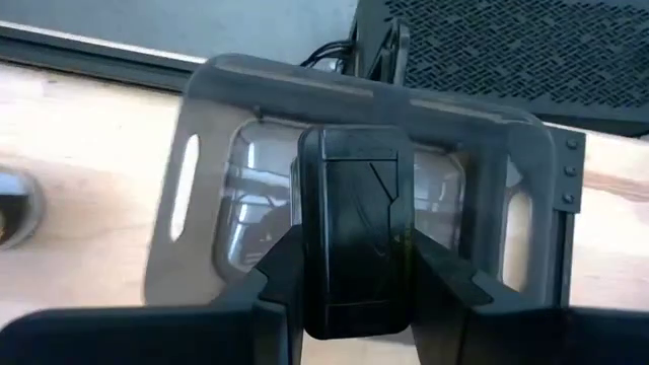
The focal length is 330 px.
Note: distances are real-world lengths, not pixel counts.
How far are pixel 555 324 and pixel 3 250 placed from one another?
0.30 m

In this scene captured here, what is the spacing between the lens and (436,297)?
2.79 inches

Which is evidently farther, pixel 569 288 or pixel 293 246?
pixel 569 288

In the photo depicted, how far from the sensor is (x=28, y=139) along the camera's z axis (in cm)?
22.6

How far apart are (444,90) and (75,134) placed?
20.26 inches

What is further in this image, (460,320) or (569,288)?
(569,288)

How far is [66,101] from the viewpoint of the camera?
0.758ft

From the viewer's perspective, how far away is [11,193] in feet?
0.66

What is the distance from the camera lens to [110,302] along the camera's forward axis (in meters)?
0.22

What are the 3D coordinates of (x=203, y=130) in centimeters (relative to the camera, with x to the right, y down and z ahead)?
(-6.9, -3.1, 18.5)

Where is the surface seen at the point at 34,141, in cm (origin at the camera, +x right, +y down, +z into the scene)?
(-20.2, -3.0, 22.7)

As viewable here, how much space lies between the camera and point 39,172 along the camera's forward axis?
0.23 m

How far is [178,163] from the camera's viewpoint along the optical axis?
160mm

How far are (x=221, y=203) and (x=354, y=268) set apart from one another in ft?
0.50

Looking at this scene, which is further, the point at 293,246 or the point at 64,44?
the point at 64,44

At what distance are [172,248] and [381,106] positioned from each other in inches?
5.19

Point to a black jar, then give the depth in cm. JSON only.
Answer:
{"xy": [355, 243], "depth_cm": 8.6}

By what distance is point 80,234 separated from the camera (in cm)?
22.4
